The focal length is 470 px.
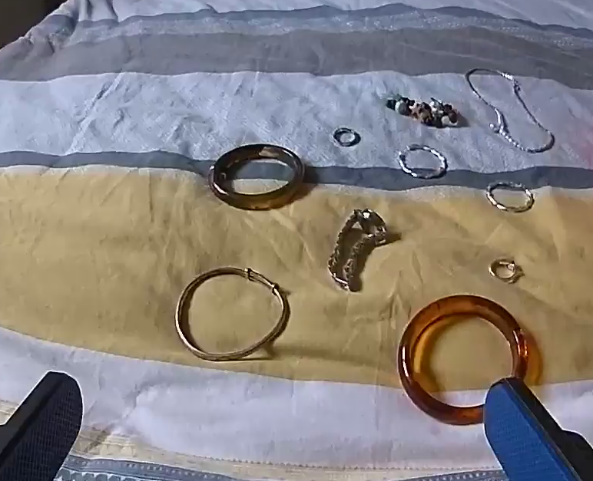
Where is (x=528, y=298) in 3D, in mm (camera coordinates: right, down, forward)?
(147, 36, 273)

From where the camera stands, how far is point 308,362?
0.261m

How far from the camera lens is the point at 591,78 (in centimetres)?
49.6

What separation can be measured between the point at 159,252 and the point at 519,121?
1.162 ft

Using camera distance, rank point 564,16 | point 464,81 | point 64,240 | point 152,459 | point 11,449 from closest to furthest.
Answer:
point 11,449 → point 152,459 → point 64,240 → point 464,81 → point 564,16

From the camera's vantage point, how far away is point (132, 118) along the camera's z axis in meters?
0.456

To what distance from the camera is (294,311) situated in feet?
0.940

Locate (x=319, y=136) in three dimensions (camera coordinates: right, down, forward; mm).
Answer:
(21, -93, 415)

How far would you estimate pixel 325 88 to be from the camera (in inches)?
19.08

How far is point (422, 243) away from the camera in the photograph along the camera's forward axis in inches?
12.37

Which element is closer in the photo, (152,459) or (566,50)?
(152,459)

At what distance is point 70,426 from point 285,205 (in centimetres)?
27.5

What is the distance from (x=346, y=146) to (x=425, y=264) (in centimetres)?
14.8

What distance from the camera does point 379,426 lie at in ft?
0.752

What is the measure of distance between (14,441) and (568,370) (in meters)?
0.268

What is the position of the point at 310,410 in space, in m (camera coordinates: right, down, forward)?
(0.008, 0.089, 0.239)

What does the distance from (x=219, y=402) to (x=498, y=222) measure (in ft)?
0.758

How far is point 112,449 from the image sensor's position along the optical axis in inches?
8.58

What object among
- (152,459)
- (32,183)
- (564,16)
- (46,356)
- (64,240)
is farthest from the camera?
(564,16)

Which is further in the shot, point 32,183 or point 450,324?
point 32,183

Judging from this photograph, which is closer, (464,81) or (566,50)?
(464,81)

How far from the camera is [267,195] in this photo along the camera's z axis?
0.353 m

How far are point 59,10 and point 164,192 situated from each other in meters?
0.692
